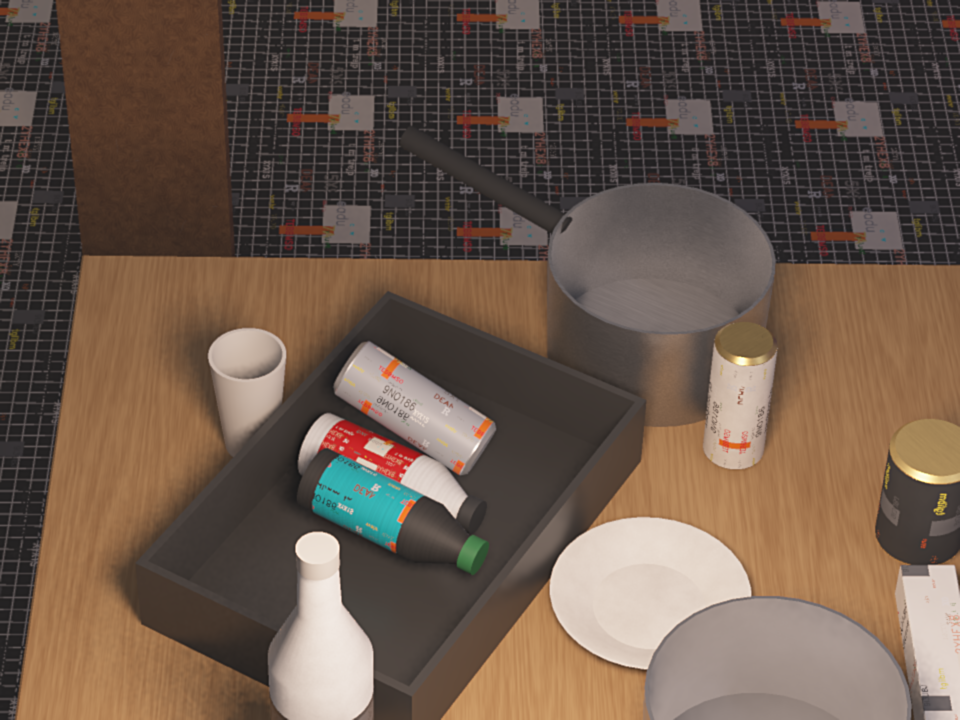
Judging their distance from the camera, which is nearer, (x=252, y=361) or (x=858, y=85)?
(x=252, y=361)

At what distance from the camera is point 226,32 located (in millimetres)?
4158

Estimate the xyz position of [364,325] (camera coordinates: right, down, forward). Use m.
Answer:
(-0.101, -0.030, 2.416)

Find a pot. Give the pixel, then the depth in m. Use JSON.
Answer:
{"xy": [637, 280], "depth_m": 2.572}

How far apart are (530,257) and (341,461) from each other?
60.97 inches

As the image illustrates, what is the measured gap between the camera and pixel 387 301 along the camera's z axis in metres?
2.439

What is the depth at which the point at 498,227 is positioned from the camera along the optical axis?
3850 mm

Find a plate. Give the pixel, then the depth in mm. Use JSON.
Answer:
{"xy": [640, 584], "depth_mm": 2300}

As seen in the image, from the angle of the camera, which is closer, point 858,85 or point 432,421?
point 432,421

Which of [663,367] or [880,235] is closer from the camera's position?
[663,367]

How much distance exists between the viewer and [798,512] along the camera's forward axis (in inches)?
93.25

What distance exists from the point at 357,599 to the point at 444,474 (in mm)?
129

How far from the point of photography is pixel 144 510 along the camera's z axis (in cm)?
235.4

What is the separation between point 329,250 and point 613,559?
1560 mm

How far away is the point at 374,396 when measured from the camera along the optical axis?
2306 mm

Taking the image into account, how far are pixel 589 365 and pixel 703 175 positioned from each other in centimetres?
156.4

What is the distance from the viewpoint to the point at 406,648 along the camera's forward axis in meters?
2.246

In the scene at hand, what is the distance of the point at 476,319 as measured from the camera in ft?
8.316

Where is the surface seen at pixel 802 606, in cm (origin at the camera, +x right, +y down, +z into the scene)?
(25.0, 19.1, 214.5)
